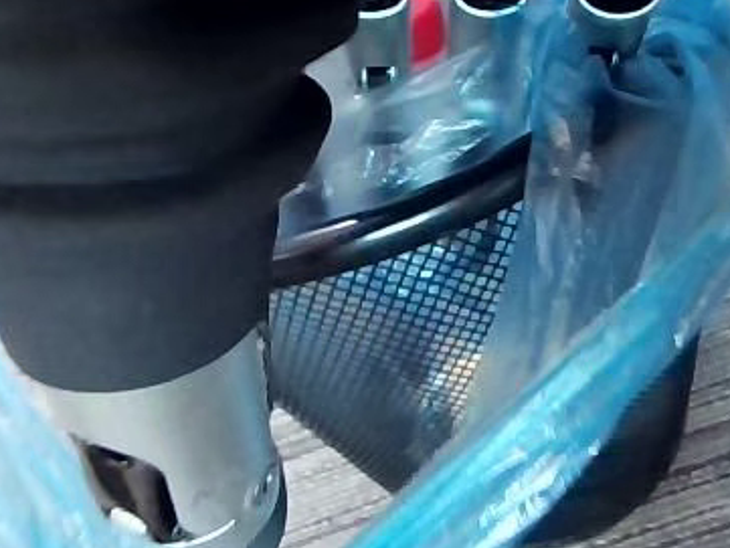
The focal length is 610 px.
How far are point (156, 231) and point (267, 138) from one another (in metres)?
0.017

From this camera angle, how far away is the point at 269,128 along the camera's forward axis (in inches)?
2.76

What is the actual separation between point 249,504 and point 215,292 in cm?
5.1

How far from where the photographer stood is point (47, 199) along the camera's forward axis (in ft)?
0.228

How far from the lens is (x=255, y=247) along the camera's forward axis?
0.270 ft

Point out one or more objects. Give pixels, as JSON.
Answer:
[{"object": "small bin", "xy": [379, 356]}]

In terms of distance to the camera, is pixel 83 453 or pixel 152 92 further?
pixel 83 453

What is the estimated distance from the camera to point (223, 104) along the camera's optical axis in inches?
2.55

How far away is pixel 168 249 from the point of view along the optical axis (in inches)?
2.91

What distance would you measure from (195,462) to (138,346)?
0.090 feet

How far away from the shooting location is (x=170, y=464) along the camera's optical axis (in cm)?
10.2

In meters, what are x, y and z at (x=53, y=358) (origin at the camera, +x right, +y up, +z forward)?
(-0.042, -0.011, 0.087)

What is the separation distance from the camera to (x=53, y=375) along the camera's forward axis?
0.292ft

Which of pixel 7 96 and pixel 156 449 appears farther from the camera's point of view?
pixel 156 449

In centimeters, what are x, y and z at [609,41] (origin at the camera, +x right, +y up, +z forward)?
(5.7, 5.5, 13.7)

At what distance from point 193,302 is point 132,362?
14 mm

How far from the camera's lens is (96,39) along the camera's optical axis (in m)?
0.057
